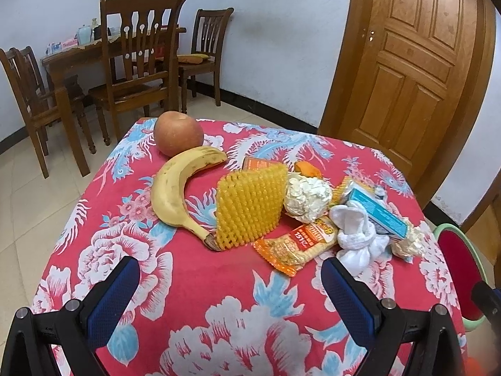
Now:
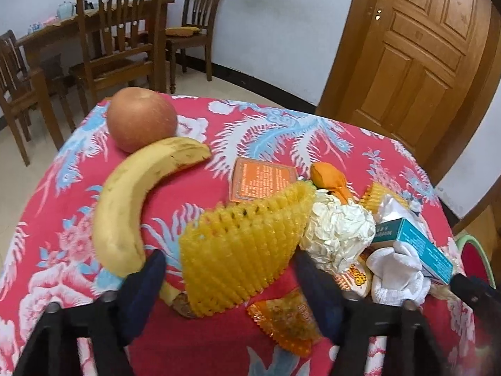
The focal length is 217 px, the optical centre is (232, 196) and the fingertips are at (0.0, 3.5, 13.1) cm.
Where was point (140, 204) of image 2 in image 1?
[183, 185]
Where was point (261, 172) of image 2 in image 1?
[260, 164]
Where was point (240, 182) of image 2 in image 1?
[247, 169]
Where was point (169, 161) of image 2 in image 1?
[201, 160]
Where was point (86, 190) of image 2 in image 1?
[138, 180]
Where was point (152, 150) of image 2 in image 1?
[190, 152]
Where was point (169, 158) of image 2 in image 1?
[201, 158]
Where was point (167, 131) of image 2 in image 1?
[197, 142]
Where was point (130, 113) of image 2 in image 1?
[174, 128]
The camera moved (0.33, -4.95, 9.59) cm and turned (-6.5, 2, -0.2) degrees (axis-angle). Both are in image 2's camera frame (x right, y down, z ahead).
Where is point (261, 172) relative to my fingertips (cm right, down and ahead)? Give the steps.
Match in image 1: (260, 164)
Lens distortion: small
Without the rotation = (260, 164) rotated by (6.5, -2, 0.2) degrees = (253, 139)
Parallax in y = 139 − 172 = -33 px
Pixels from centre = 139 − 196 = -57 px
Depth = (focal length × move down − pixels from centre × move ahead) ÷ parallax = (217 × (-4.95) − (-57) × 9.59) ÷ (-33) = (-1074.15 − (-546.63)) ÷ (-33) = -527.52 ÷ (-33) = 16.0 cm
Right of the camera = (x − centre x) × depth ÷ focal length = (261 − 232) × 16.0 ÷ 217 = 2.1 cm
Down from the camera = (y − centre y) × depth ÷ focal length = (172 − 196) × 16.0 ÷ 217 = -1.8 cm
Offset = (right, down, depth) − fingertips = (2.1, -1.8, 16.0) − (0.0, 3.5, 13.1) = (2.1, -5.3, 2.9) cm
Between the fingers? no
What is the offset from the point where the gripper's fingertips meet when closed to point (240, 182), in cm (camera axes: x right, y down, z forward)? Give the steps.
Match in image 1: (247, 169)
Lens distortion: small
Without the rotation = (247, 169) rotated by (6.5, -2, 0.2) degrees = (240, 144)
Parallax in y = 144 − 182 = -38 px
Pixels from centre = 144 − 196 = -52 px
Depth = (focal length × move down − pixels from centre × move ahead) ÷ parallax = (217 × (-4.95) − (-52) × 9.59) ÷ (-38) = (-1074.15 − (-498.68)) ÷ (-38) = -575.47 ÷ (-38) = 15.1 cm
Right of the camera = (x − centre x) × depth ÷ focal length = (240 − 232) × 15.1 ÷ 217 = 0.6 cm
Down from the camera = (y − centre y) × depth ÷ focal length = (182 − 196) × 15.1 ÷ 217 = -1.0 cm
Offset = (right, down, depth) − fingertips = (0.6, -1.0, 15.1) − (0.0, 3.5, 13.1) = (0.6, -4.5, 2.0) cm
Between the fingers? no
